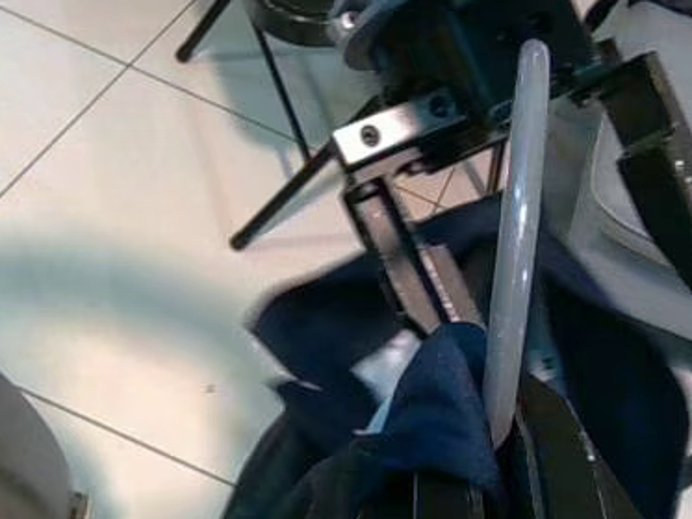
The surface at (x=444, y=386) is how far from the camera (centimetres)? It's 8.6cm away.
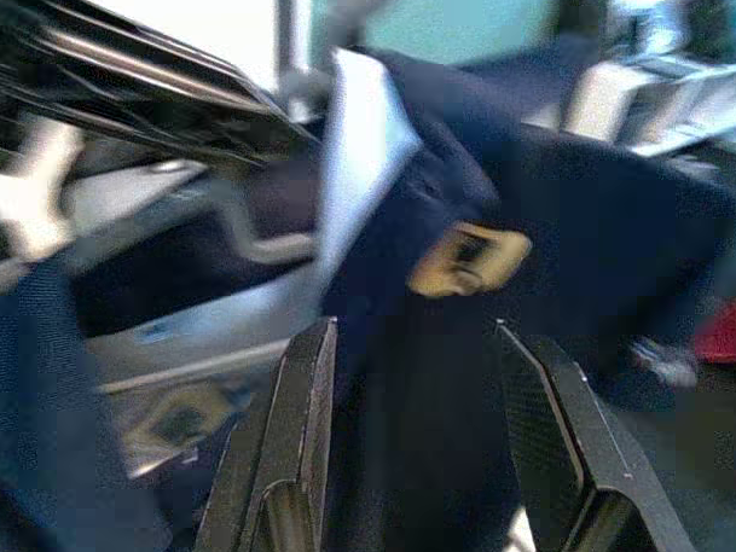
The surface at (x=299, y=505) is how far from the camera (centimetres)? It's 6.6cm away.
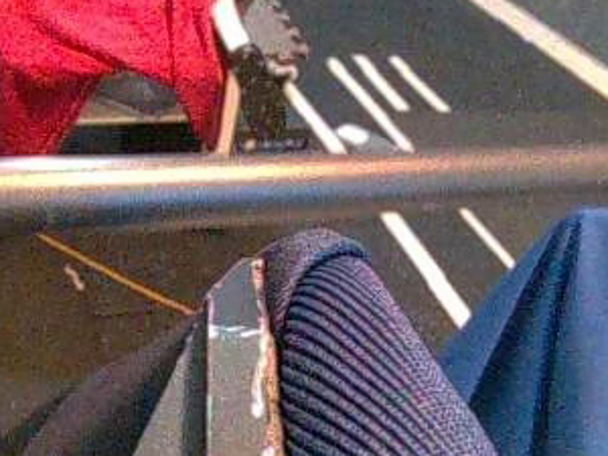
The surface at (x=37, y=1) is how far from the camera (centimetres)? It's 105.6cm away.
